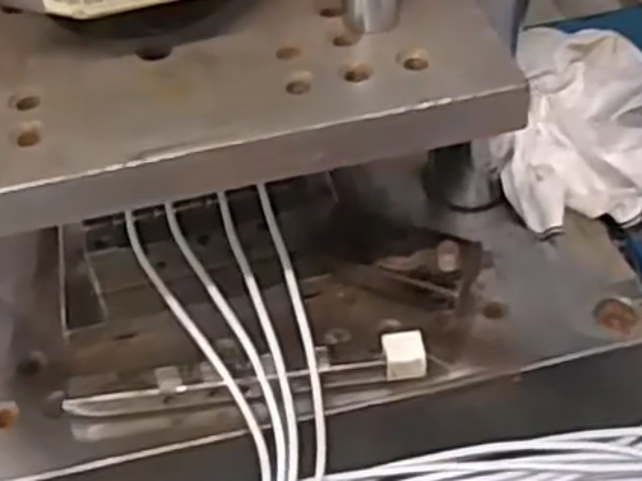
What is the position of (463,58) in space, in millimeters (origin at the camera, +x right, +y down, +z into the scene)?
(58, -74, 367)

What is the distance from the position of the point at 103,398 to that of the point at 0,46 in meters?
0.187

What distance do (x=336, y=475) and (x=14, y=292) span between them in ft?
0.780

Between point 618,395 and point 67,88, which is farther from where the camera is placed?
point 618,395

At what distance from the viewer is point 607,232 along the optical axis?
546 mm

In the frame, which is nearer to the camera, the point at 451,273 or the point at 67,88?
the point at 67,88

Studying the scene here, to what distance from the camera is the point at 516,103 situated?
1.157 ft

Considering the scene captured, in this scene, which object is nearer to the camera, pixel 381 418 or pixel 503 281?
pixel 381 418

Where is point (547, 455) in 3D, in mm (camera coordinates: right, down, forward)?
(103, 98, 434)

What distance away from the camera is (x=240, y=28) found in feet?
1.303

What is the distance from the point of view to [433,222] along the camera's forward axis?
1.882ft

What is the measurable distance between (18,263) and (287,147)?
278mm

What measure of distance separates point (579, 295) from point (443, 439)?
0.118 m

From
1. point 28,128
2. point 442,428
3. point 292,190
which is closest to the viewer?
point 28,128

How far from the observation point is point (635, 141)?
545 mm

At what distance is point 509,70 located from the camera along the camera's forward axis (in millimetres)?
358

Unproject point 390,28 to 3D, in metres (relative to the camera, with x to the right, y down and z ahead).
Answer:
(0.030, -0.092, 0.387)

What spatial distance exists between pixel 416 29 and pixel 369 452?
0.207 m

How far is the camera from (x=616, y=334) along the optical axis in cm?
48.4

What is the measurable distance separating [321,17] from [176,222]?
0.159 m

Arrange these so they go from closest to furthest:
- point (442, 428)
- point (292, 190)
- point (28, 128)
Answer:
point (28, 128) → point (442, 428) → point (292, 190)

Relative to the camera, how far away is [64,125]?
0.356 m

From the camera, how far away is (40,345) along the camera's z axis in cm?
50.7
